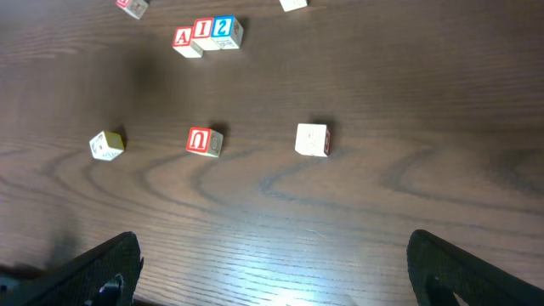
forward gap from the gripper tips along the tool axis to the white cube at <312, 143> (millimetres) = 190
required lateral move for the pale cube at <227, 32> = left
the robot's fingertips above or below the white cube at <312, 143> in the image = below
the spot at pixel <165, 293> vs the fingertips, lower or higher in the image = lower
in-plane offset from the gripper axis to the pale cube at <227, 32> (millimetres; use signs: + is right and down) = [-55, -64]
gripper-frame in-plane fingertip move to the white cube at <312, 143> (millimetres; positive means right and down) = [43, 38]
